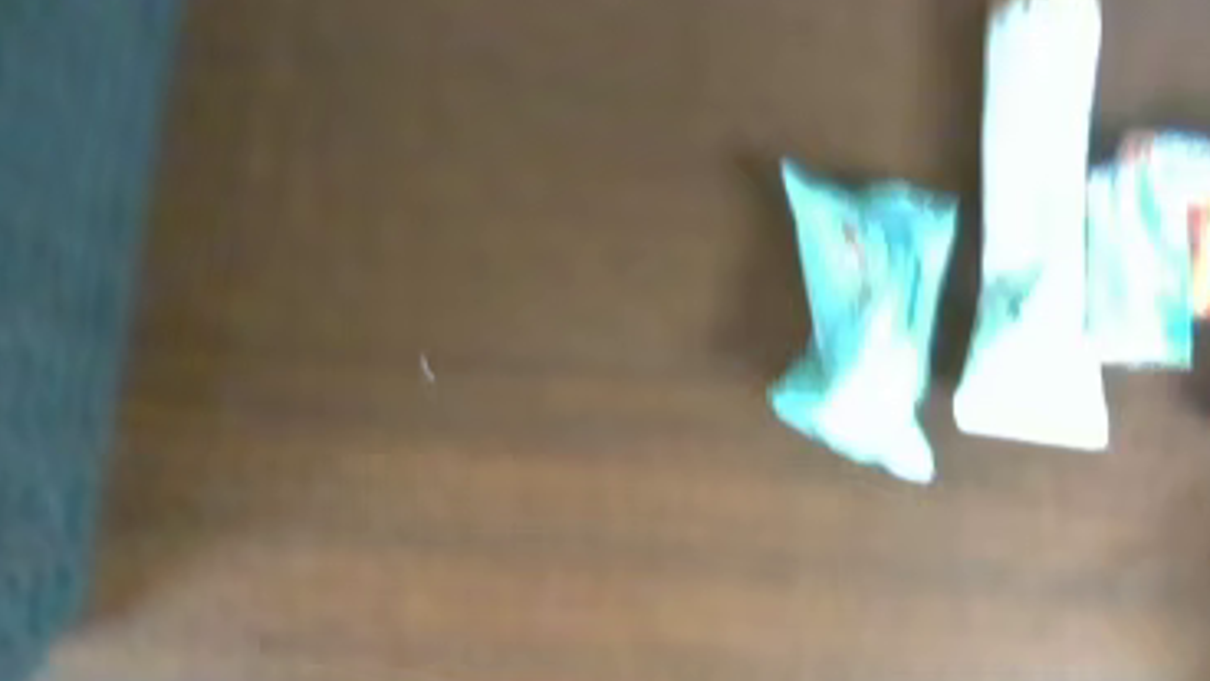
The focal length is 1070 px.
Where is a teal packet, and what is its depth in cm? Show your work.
Position in the image: (872, 231)
Edge pixels: (846, 456), (870, 190)
Span in pixels = √((870 - 846)² + (456 - 190)²) = 267 px
Actual span ≈ 11.4 cm
Distance from the camera = focal length × actual span / span in pixels = 1070 × 11.4 / 267 = 45.7 cm
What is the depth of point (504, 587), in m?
0.452
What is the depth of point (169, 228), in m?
0.447
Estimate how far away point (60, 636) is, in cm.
41.5
